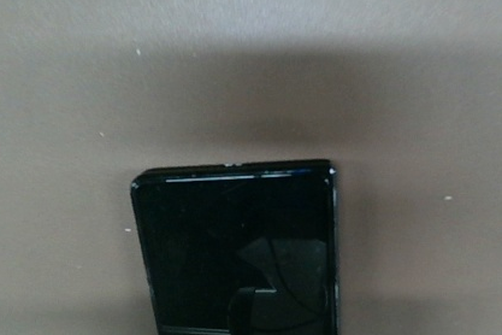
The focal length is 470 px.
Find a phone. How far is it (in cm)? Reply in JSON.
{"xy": [238, 237], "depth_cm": 16.6}
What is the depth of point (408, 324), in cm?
19.5
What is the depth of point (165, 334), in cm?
18.1
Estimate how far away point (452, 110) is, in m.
0.161
